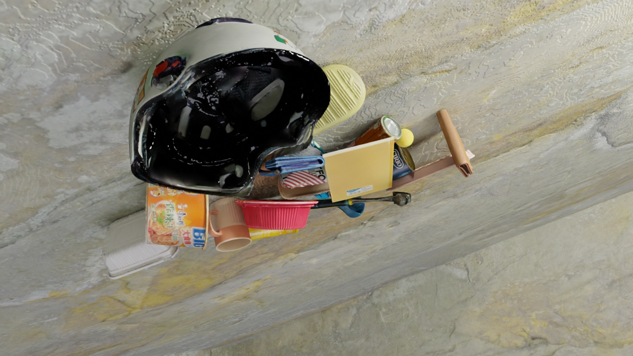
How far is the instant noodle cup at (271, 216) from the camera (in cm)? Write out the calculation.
Opposite edges: (235, 201), (317, 202)
True span ≈ 18.7 cm
Span in the image = √((317 - 235)² + (202 - 201)²) = 82 px
Focal length ≈ 450 px
Depth = focal length · true span / span in the image = 450 · 18.7 / 82 = 102.6 cm
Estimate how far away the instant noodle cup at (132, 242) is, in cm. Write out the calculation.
Opposite edges: (108, 273), (178, 248)
True span ≈ 16.1 cm
Span in the image = √((178 - 108)² + (273 - 248)²) = 74 px
Depth = focal length · true span / span in the image = 450 · 16.1 / 74 = 97.9 cm
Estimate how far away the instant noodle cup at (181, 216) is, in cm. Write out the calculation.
Opposite edges: (176, 189), (176, 246)
True span ≈ 11.1 cm
Span in the image = 246 - 189 = 57 px
Depth = focal length · true span / span in the image = 450 · 11.1 / 57 = 87.6 cm
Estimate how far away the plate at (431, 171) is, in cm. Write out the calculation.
Opposite edges: (388, 189), (474, 154)
True span ≈ 22.9 cm
Span in the image = √((474 - 388)² + (189 - 154)²) = 93 px
Depth = focal length · true span / span in the image = 450 · 22.9 / 93 = 110.8 cm
